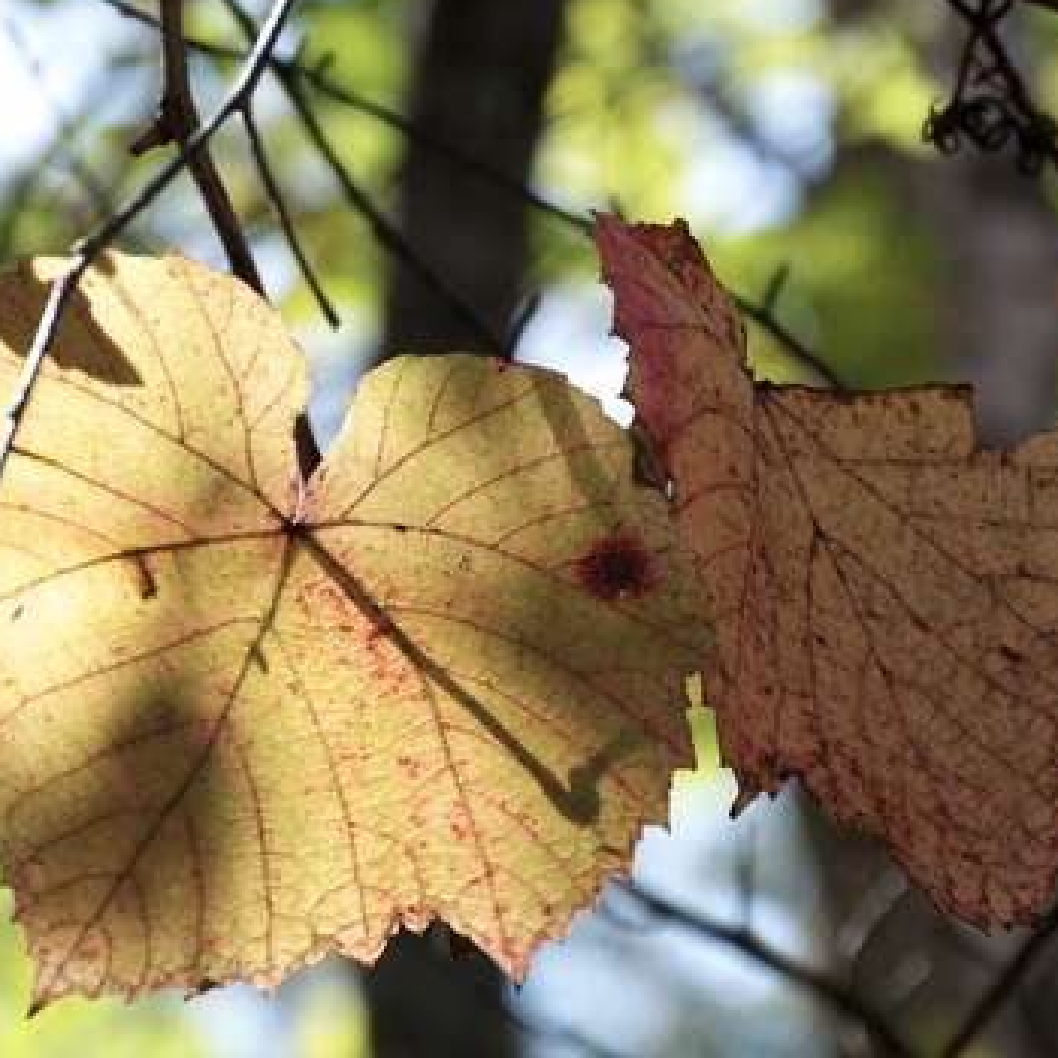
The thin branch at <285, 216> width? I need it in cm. 0.2 cm.
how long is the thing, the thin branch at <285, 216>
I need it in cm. 3.5 cm.
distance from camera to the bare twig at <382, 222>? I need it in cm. 52.8 cm.
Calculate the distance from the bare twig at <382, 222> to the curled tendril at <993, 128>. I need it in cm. 10.2 cm.
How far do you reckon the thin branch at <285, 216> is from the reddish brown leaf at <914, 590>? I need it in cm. 11.4 cm.
